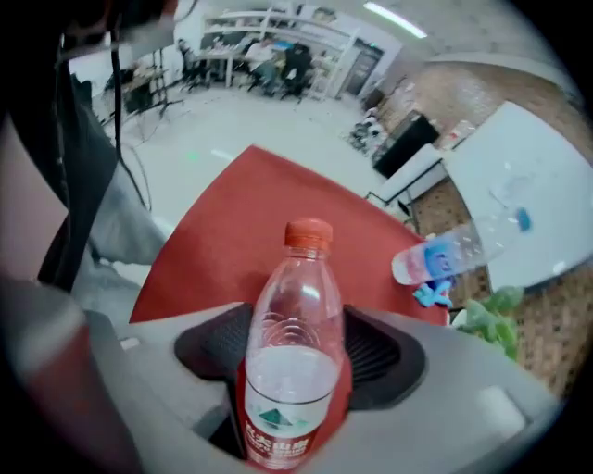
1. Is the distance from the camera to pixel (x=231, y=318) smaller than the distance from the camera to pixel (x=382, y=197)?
Yep
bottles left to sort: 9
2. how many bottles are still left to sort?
there are 9 bottles left to sort.
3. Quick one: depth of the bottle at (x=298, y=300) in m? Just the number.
0.09
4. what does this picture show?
it's a wide-angle view of a gripper holding a red-capped plastic bottle in a workspace with desks and shelves in the background.
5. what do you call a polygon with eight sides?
a polygon with eight sides is called an octagon.
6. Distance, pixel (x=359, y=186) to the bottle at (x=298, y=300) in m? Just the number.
1.82
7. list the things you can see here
gripper, two plastic bottles, red surface, green leaves, white table, desks, shelves, chairs
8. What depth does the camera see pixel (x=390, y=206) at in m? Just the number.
1.55
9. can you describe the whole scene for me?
a gripper is holding a clear plastic bottle with a red cap over a red surface. another clear bottle with a blue cap and label is off to the right, near a small blue object and some green leaves. behind that there's a bright room with a pale floor, desks, shelves and chairs.
